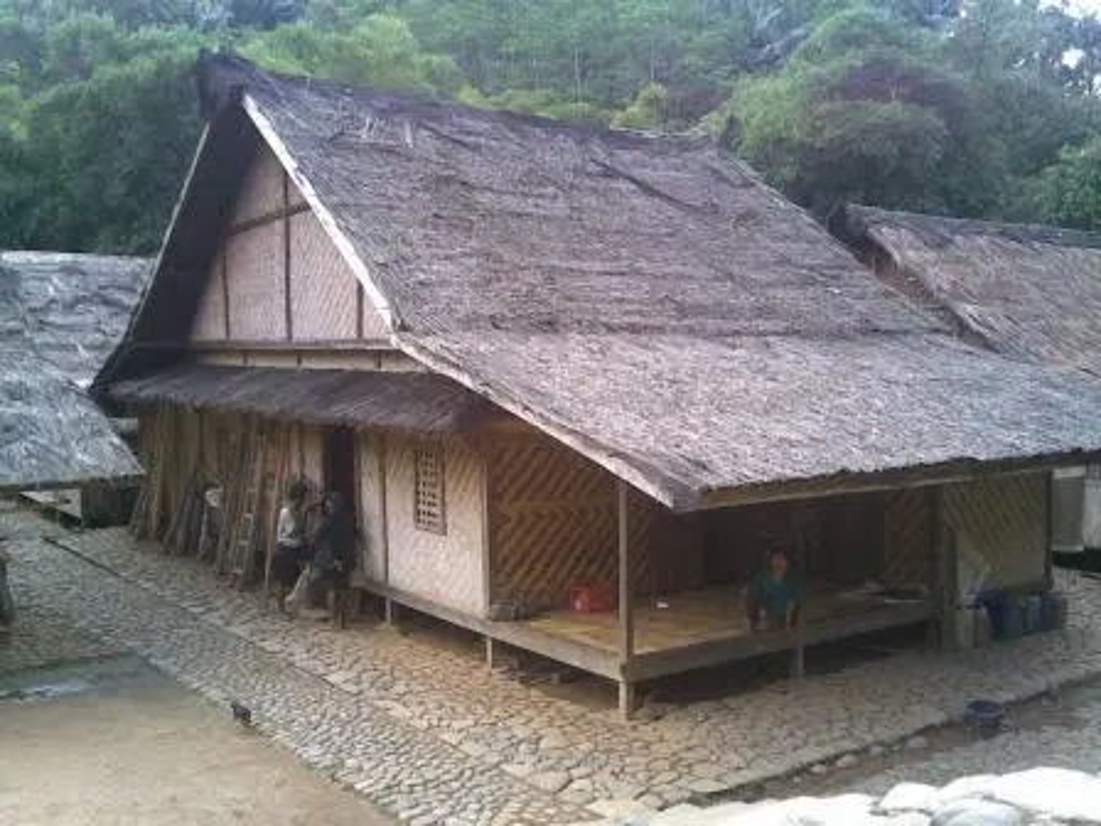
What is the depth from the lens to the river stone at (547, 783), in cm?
766.8
